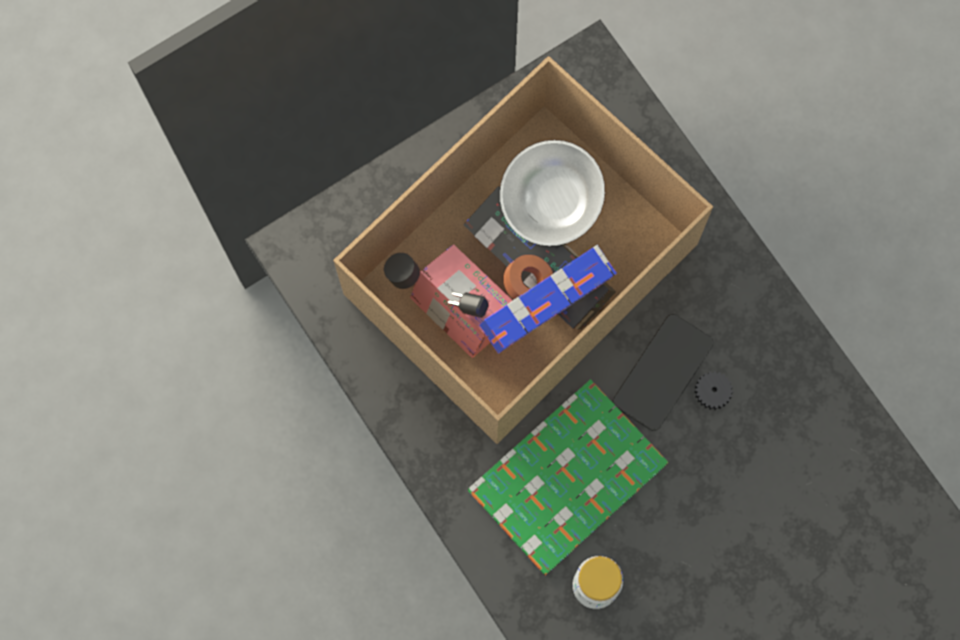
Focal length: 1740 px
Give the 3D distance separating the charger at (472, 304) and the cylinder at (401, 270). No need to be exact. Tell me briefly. Straight line: 0.1 meters.
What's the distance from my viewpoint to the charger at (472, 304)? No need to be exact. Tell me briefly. 2.3 meters.
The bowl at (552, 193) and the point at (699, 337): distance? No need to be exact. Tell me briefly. Close to 0.3 meters.
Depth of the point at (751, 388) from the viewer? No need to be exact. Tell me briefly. Roughly 2.4 meters.
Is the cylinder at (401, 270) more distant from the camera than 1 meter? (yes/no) yes
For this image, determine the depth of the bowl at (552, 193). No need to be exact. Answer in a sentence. It's about 2.3 meters away.
